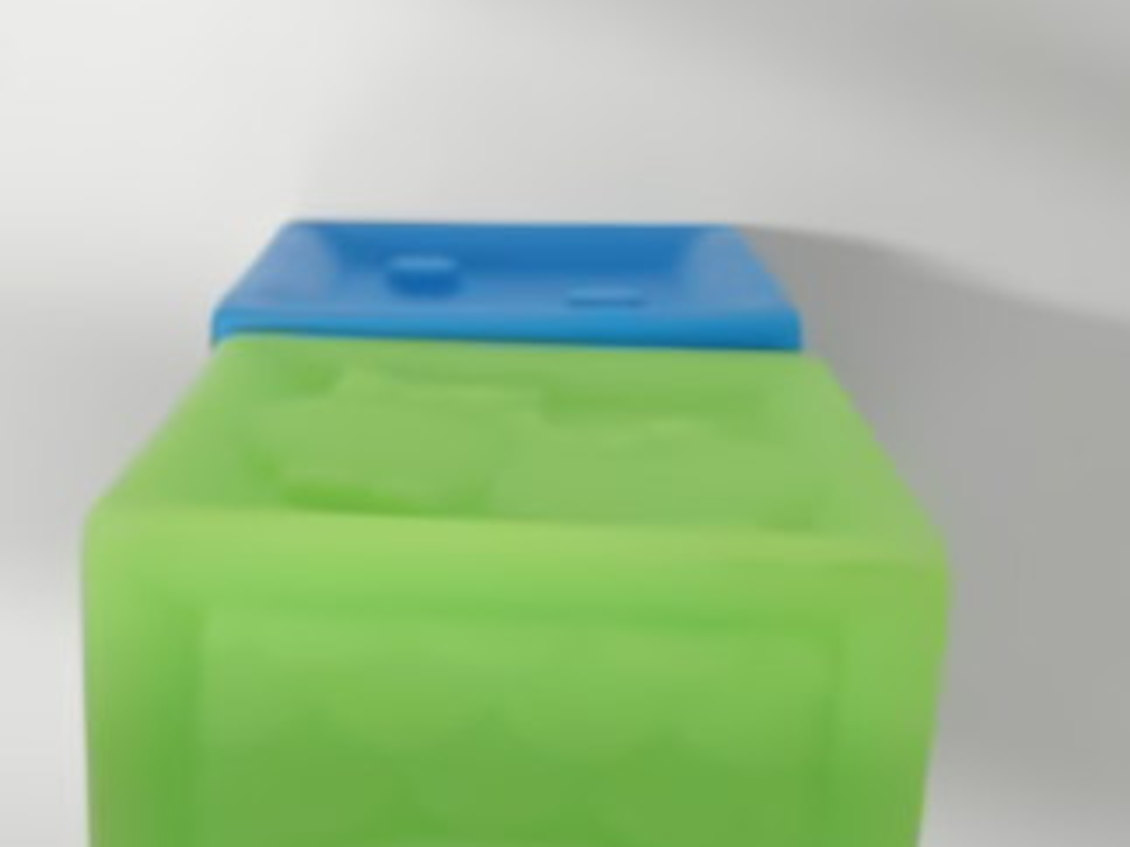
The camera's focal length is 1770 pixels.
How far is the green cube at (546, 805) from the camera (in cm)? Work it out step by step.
Physical size ≈ 5.3 cm
Edge pixels: (91, 790), (917, 818)
Apparent size = √((917 - 91)² + (818 - 790)²) = 826 px
Depth = focal length × physical size / apparent size = 1770 × 5.3 / 826 = 11.4 cm
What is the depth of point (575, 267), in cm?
19.8
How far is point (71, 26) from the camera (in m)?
0.202
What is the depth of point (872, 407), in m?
0.215
